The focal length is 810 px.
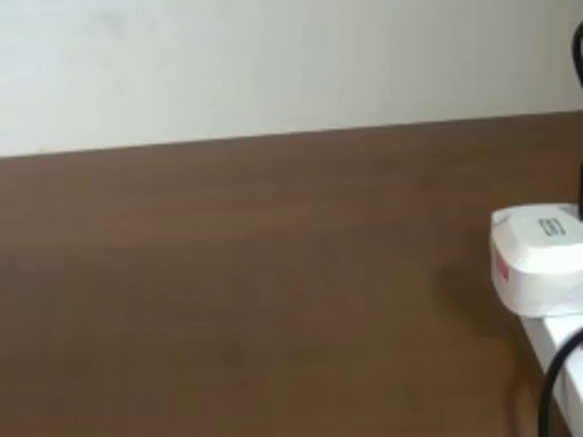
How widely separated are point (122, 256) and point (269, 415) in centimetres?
17.0

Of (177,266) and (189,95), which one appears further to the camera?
(189,95)

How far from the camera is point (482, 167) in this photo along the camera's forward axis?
0.549 m

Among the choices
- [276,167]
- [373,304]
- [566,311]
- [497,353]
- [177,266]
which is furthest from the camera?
[276,167]

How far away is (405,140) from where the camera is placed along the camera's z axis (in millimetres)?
596

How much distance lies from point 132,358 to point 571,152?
0.338 metres

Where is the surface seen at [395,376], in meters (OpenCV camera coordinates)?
(0.048, 0.073, 0.369)

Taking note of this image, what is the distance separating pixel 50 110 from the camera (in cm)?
61.1

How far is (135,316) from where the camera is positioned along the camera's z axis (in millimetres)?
426

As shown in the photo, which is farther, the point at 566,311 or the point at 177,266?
the point at 177,266

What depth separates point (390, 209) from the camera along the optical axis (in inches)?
19.93

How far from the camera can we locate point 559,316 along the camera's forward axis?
35.2cm

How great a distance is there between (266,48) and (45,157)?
18.7 cm

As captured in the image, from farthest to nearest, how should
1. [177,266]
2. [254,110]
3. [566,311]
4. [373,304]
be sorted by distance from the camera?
[254,110]
[177,266]
[373,304]
[566,311]

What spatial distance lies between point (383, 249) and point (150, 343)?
0.144 metres

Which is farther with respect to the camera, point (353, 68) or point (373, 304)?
point (353, 68)

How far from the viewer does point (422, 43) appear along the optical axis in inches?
23.34

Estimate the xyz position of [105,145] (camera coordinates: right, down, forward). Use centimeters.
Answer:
(-14.2, -5.6, 62.6)

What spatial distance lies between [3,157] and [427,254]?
34.7cm

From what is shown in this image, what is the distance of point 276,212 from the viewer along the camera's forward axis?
1.688 ft

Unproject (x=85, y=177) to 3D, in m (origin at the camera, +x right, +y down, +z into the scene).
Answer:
(-0.146, -0.029, 0.581)

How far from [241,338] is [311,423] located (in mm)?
72

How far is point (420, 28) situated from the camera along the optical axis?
1.927ft
